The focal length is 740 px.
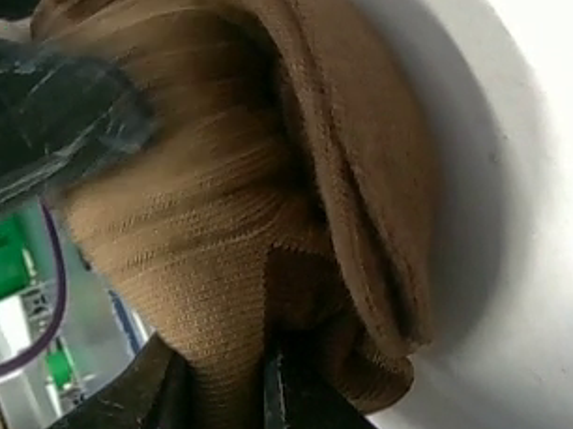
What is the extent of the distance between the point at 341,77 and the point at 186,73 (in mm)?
27

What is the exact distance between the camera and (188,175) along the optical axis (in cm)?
11.4

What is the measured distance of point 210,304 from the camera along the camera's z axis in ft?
0.38

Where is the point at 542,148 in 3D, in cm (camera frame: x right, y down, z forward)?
(3.0, -0.8, 8.6)

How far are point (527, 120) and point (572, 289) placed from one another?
21mm

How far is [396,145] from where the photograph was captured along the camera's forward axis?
0.10m

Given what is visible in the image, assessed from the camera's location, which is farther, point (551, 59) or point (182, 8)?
point (182, 8)

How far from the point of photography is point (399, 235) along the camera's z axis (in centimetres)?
10.3

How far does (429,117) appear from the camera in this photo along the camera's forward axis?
0.10 meters

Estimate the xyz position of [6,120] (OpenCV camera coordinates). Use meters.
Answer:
(-0.042, -0.014, 0.109)

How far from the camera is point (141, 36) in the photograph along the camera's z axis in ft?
0.37

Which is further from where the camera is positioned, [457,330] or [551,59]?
[457,330]

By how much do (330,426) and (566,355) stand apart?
0.03 metres

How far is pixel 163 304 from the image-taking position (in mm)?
117

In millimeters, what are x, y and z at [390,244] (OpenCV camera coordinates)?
(14, 4, 103)

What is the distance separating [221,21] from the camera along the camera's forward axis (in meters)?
0.11

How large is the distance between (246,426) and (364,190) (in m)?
0.05

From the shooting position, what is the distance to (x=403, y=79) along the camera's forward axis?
0.11 meters

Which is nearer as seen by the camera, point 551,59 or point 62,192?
point 551,59

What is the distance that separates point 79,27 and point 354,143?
1.93 inches
